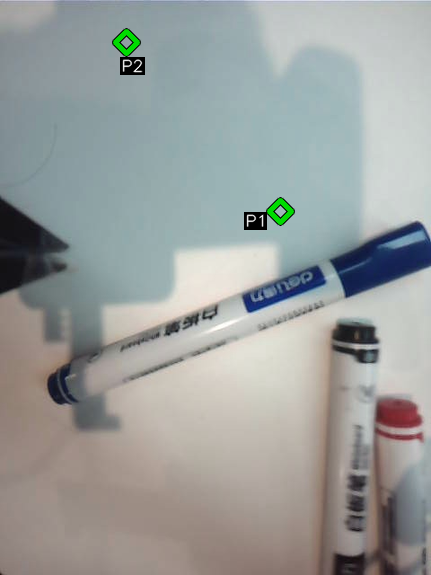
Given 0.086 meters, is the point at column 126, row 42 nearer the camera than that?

no

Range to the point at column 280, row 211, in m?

roughly 0.152 meters

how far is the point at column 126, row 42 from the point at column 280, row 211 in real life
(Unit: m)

roughly 0.085 meters

